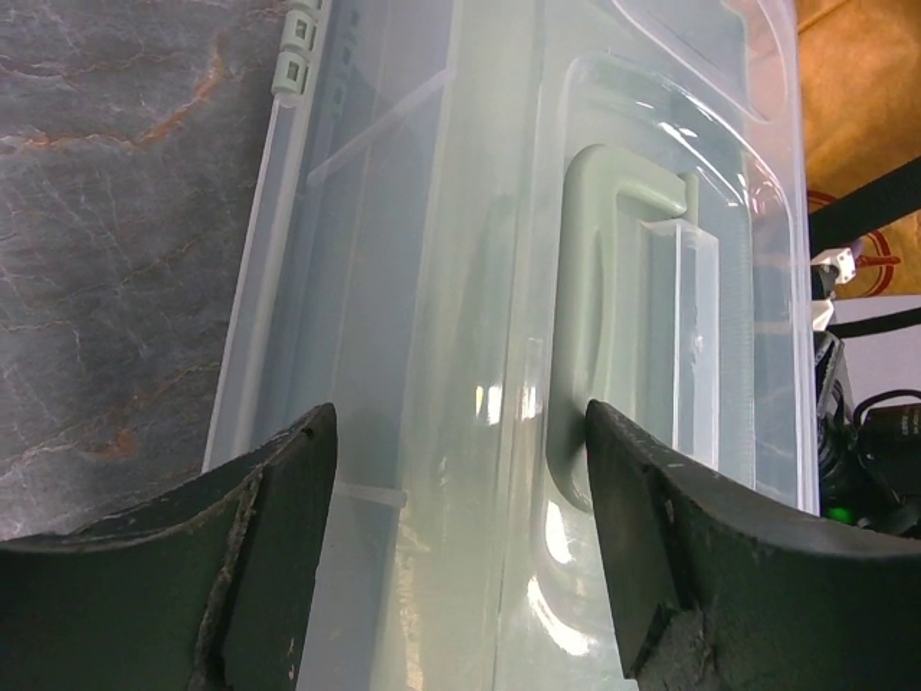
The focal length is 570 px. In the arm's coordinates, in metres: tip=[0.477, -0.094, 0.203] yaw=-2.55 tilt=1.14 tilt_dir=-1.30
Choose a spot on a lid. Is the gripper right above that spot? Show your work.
Lid: pixel (458, 421)
Where the gripper would land: (461, 421)
Offset right in the image ≈ -0.011 m
Offset up in the image ≈ 0.000 m
Image right, in the arm's axes = (cos(yaw), sin(yaw)) = (cos(-2.55), sin(-2.55)) = (-0.830, -0.558)
Image up, in the arm's axes = (-sin(yaw), cos(yaw)) = (0.558, -0.830)
Move = offset right · image right + offset up · image up = -0.011 · (-0.830, -0.558) + 0.000 · (0.558, -0.830) = (0.009, 0.006) m
Target = tip + move = (0.477, -0.094) + (0.009, 0.006) = (0.486, -0.088) m
Distance to move = √(0.009² + 0.006²) = 0.011 m
Lined up (within 0.02 m)? 0.011 < 0.02, so yes
